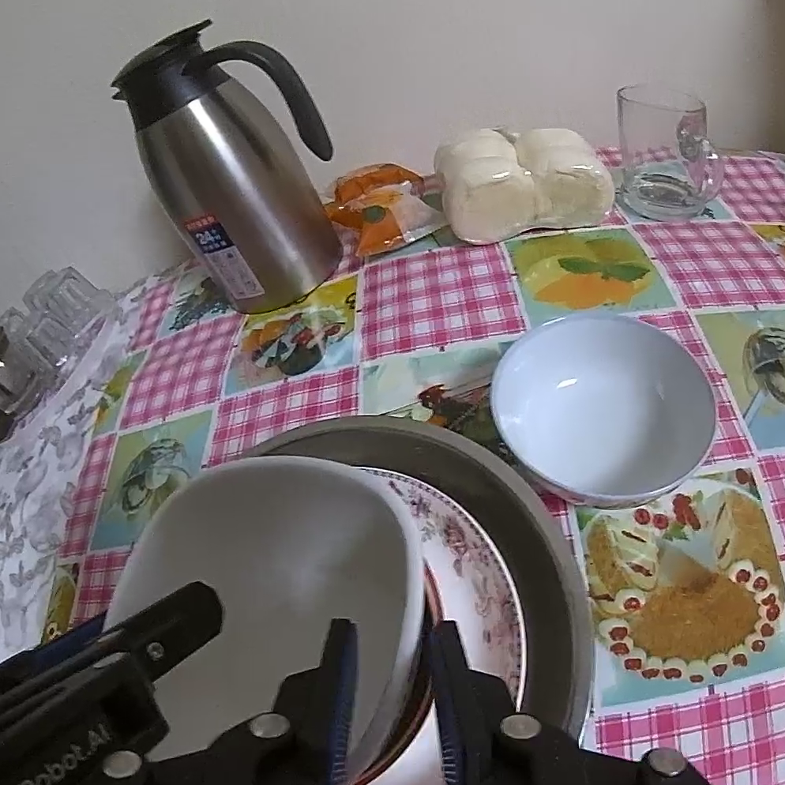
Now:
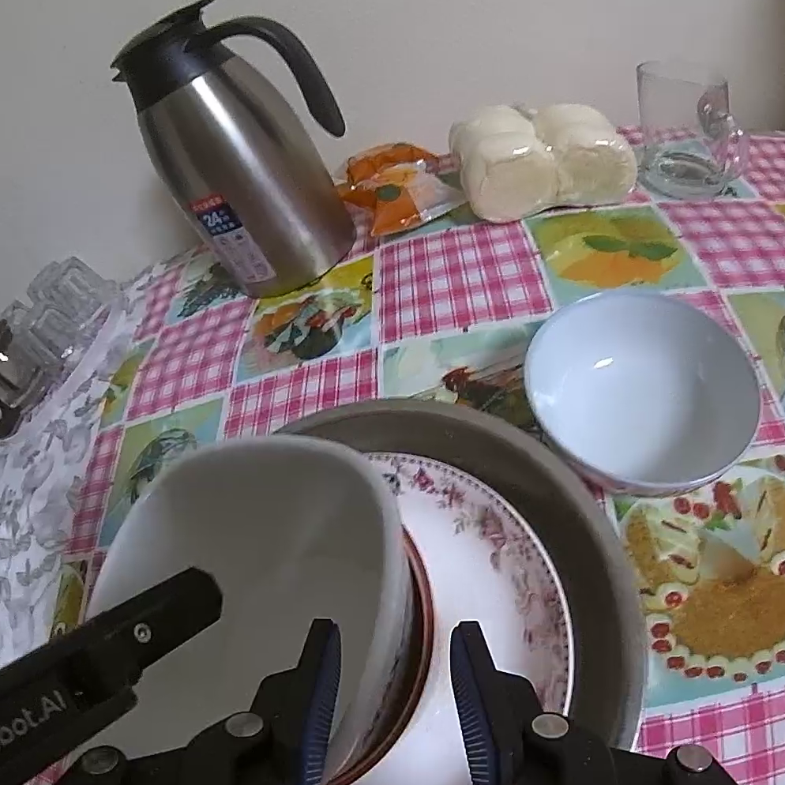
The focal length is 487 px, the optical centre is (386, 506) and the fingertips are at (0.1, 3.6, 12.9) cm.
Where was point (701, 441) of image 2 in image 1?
[659, 455]
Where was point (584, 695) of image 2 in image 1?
[535, 691]
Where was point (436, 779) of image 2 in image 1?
[408, 769]
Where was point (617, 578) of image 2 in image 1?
[568, 585]
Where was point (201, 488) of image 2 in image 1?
[209, 505]
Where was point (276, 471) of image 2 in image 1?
[283, 490]
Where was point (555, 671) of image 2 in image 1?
[509, 668]
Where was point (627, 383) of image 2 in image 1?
[590, 401]
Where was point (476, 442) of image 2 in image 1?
[443, 458]
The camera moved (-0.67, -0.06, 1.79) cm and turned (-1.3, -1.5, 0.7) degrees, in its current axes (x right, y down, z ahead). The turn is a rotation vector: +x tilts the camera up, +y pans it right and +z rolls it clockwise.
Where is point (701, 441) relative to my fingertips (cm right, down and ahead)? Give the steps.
In image 1: (659, 455)
Lens distortion: too large to triangulate
Estimated depth ≈ 19.8 cm
Right of the camera ≈ 15.2 cm
Down from the camera ≈ -3.2 cm
Offset = (right, down, depth) - fingertips = (15.2, -3.2, 19.8) - (0.1, 3.6, 12.9) = (15.1, -6.8, 6.9) cm
If I closed now, would that point be between the fingertips? no
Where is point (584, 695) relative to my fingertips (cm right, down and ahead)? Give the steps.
In image 1: (535, 691)
Lens distortion: too large to triangulate
Estimated depth ≈ 14.1 cm
Right of the camera ≈ 6.4 cm
Down from the camera ≈ 6.2 cm
Offset = (right, down, depth) - fingertips = (6.4, 6.2, 14.1) - (0.1, 3.6, 12.9) = (6.3, 2.6, 1.2) cm
If I closed now, would that point be between the fingertips? no
